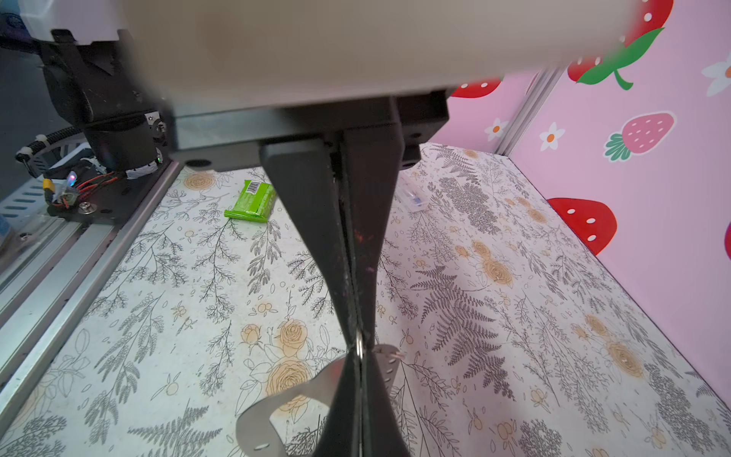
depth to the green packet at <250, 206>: 34 centimeters
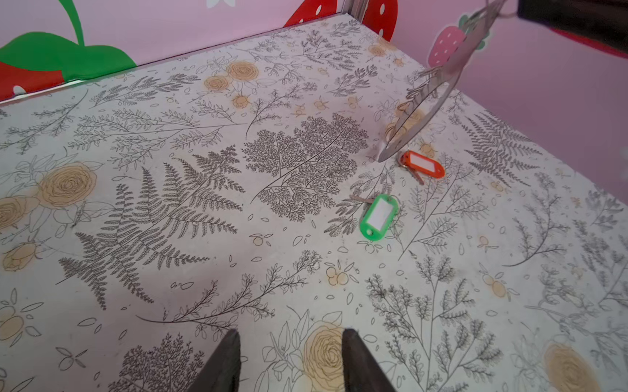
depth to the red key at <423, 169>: 28 centimeters
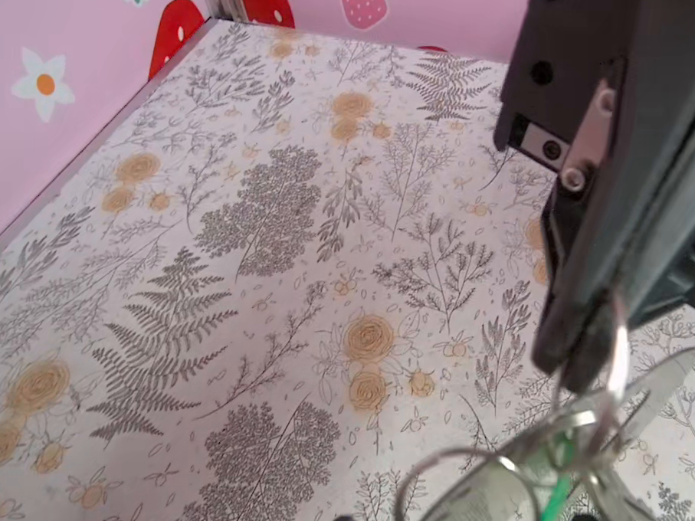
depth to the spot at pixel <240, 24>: 71 centimeters
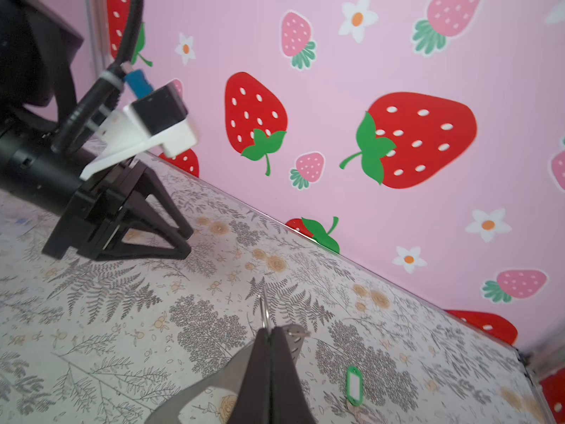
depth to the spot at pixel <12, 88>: 15 centimeters
